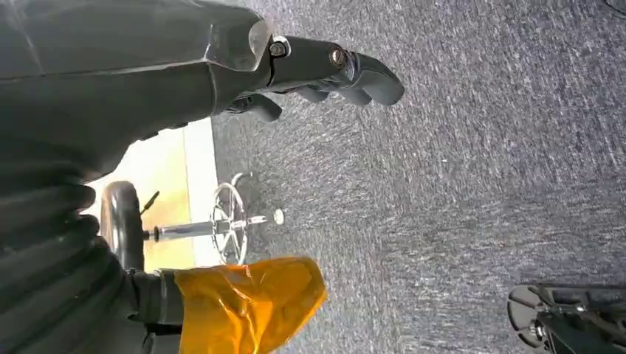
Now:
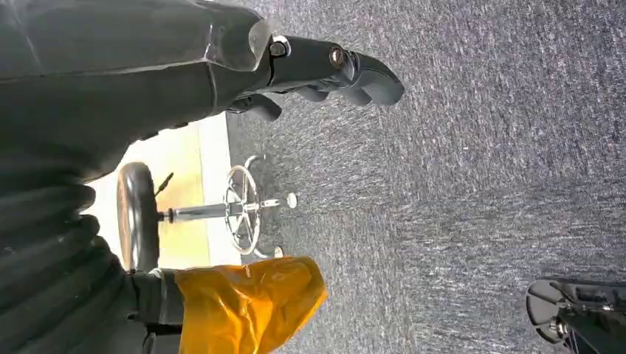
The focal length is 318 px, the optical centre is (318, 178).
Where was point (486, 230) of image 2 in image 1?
[466, 239]
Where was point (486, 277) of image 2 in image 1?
[469, 285]
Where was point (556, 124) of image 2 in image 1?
[525, 136]
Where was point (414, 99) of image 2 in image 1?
[394, 114]
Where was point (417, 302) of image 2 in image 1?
[404, 314]
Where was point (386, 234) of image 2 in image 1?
[372, 247]
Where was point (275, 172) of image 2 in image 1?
[262, 190]
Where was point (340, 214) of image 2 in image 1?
[327, 229]
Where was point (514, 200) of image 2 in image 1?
[492, 209]
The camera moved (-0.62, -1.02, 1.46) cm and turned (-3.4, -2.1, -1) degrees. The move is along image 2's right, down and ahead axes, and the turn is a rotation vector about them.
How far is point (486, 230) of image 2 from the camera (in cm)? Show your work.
Same point in image 1: (466, 239)
Lens distortion: small
Without the rotation = (466, 239) rotated by (3.4, 2.1, 1) degrees = (478, 223)
Disparity in x = 478 - 486 = -8 px, too small to triangulate
Depth ≈ 58.1 cm
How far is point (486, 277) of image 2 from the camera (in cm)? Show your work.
Same point in image 1: (469, 285)
Lens distortion: small
Without the rotation = (469, 285) rotated by (3.4, 2.1, 1) degrees = (479, 269)
Disparity in y = 269 - 277 = -8 px, too small to triangulate
Depth ≈ 58.5 cm
